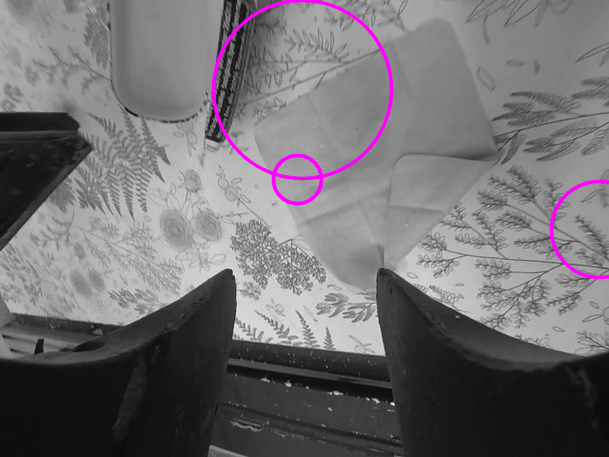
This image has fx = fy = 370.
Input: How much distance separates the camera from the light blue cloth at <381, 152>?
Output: ~22.2 cm
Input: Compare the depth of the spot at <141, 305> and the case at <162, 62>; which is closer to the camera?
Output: The case at <162, 62>
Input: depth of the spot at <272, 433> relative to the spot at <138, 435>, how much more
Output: ~31.2 cm
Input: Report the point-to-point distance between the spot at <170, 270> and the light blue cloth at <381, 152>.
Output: ~24.0 cm
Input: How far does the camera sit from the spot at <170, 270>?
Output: ~36.0 cm
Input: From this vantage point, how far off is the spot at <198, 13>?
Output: ~22.1 cm
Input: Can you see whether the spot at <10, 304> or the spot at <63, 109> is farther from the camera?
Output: The spot at <10, 304>
